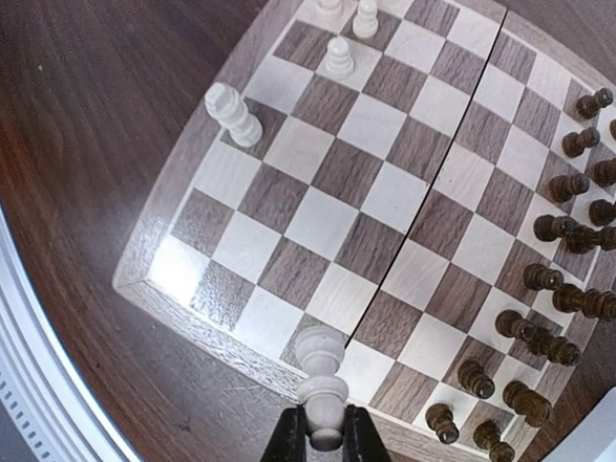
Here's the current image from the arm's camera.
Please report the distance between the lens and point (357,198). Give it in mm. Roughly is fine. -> 187 millimeters
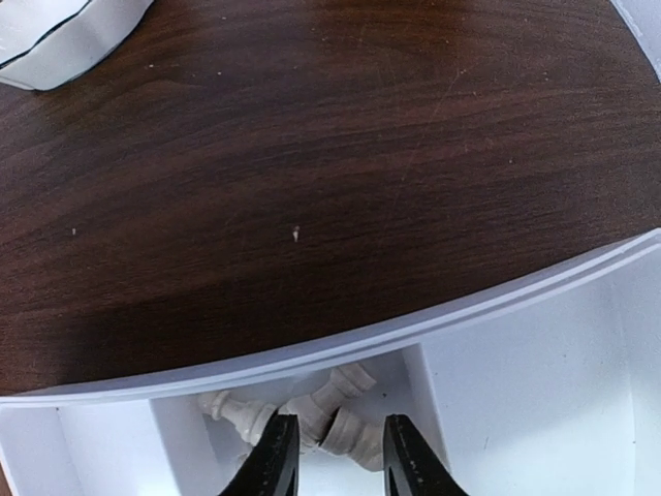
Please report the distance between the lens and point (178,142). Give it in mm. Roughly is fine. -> 138 millimeters
